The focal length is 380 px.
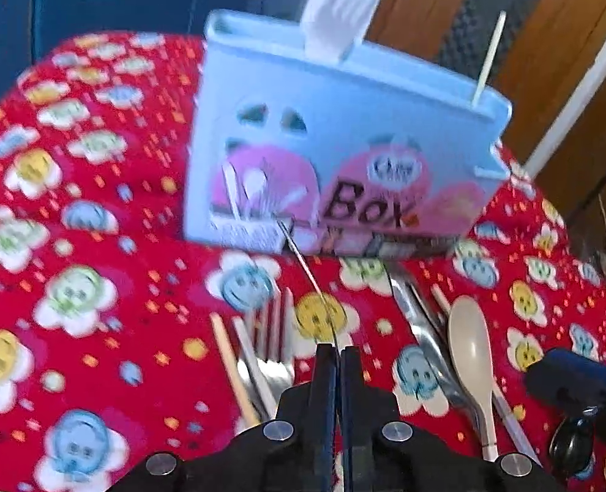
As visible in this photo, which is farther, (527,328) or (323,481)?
(527,328)

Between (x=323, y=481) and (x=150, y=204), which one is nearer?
(x=323, y=481)

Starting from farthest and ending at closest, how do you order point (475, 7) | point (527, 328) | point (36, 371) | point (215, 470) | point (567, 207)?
point (475, 7), point (567, 207), point (527, 328), point (36, 371), point (215, 470)

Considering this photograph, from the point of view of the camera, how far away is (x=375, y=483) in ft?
0.221

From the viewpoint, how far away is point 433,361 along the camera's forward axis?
18.1 centimetres

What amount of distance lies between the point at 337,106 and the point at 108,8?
0.699 m

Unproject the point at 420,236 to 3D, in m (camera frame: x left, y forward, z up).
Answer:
(-0.073, 0.228, 0.006)

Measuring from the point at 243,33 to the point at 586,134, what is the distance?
1380 mm

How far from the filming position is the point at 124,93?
0.281 m

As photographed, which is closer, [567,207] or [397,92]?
[397,92]

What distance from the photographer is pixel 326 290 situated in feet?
0.652

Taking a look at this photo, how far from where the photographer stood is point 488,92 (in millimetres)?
220

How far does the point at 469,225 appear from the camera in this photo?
0.234 metres

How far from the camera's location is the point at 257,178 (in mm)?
174

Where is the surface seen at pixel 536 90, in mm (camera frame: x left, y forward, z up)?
(-921, 1219, 641)

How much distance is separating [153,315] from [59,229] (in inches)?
3.11

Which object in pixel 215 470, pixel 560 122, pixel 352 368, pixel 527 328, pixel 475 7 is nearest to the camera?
pixel 215 470

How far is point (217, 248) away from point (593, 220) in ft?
2.856

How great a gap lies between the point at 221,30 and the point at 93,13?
60.9cm

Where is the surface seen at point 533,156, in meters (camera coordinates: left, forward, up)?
(-0.978, 1.375, 0.394)

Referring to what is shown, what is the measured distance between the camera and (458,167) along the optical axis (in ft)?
0.624

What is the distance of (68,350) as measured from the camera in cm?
13.8

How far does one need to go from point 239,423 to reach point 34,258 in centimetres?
13.3
